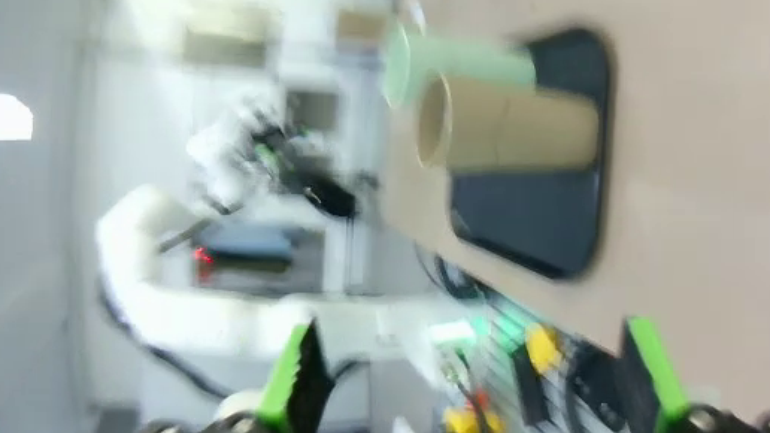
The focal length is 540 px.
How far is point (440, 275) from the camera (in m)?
1.075
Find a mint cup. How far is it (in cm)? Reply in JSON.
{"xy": [417, 58], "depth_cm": 53.4}
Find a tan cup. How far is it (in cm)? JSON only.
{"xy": [479, 126], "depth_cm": 42.9}
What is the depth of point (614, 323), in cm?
46.4
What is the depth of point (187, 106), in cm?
378.9
